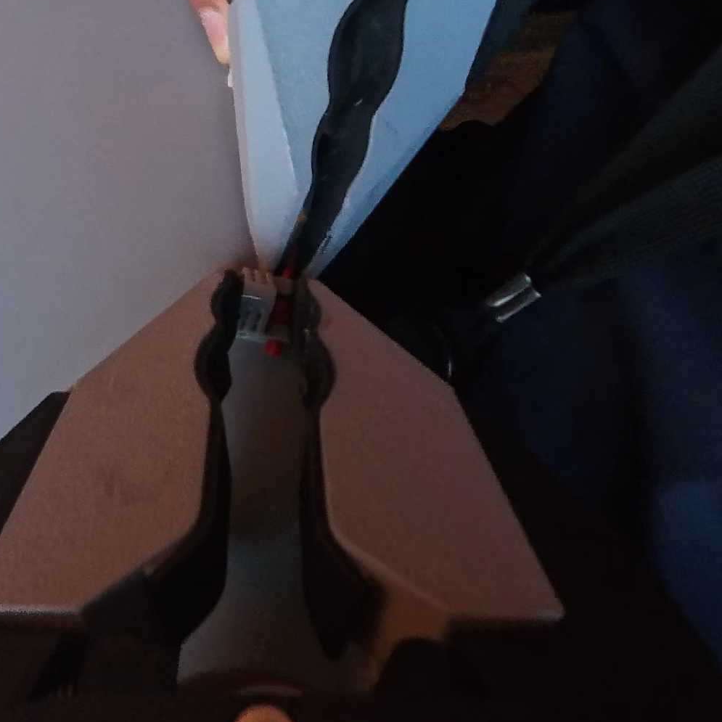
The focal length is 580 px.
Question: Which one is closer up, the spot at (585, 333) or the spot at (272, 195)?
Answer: the spot at (272, 195)

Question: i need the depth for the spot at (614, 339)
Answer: 15.8 centimeters

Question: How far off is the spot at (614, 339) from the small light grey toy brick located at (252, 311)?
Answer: 9.1 centimeters

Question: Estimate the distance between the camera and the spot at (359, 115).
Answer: 14.2 centimeters

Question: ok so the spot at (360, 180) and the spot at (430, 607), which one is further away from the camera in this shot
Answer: the spot at (360, 180)

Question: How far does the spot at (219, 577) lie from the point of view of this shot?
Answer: 7.6 centimeters

